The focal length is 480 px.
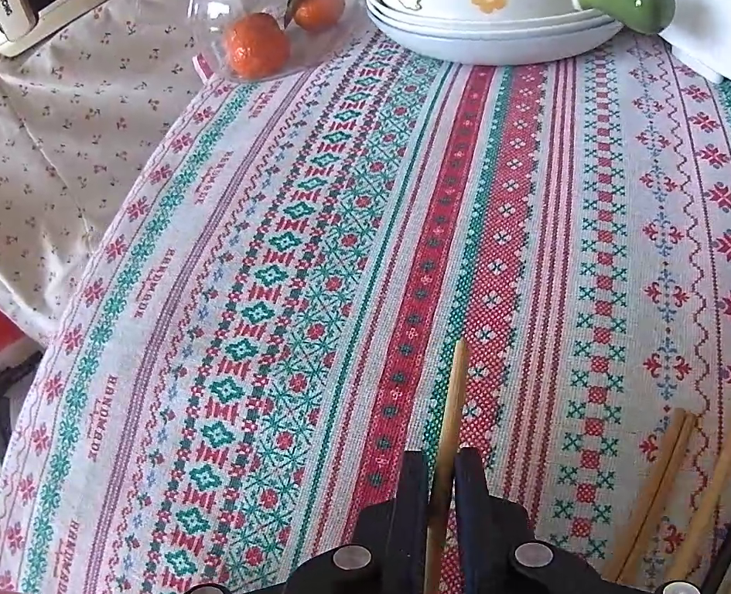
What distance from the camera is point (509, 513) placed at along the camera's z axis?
82 millimetres

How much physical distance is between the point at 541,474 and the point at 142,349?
0.583 feet

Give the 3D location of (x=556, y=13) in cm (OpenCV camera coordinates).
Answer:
(9.0, -15.0, 20.1)

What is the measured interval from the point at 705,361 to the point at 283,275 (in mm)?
170

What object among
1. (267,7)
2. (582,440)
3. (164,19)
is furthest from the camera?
(164,19)

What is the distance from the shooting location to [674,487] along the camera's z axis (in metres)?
0.12

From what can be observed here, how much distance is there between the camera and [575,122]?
0.21 meters

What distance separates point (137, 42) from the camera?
1.347 feet

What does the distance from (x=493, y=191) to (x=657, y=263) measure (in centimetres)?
7.6

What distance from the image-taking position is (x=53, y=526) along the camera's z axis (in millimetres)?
174

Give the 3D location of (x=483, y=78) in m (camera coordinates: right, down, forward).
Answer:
(0.062, -0.126, 0.246)

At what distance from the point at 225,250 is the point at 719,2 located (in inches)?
11.19

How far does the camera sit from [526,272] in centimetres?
17.4

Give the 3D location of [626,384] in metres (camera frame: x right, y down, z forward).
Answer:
(0.087, 0.028, 0.140)

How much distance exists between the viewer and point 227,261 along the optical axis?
8.53 inches

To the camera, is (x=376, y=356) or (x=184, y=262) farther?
(x=184, y=262)

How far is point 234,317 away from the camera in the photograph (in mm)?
202

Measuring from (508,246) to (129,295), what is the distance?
18.6 cm

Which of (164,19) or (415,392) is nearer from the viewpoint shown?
(415,392)

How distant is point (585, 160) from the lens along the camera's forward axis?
19.5 centimetres

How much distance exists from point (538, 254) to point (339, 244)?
0.08 meters

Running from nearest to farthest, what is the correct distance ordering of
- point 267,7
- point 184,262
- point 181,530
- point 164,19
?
point 181,530 < point 184,262 < point 267,7 < point 164,19

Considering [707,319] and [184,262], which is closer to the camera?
[707,319]
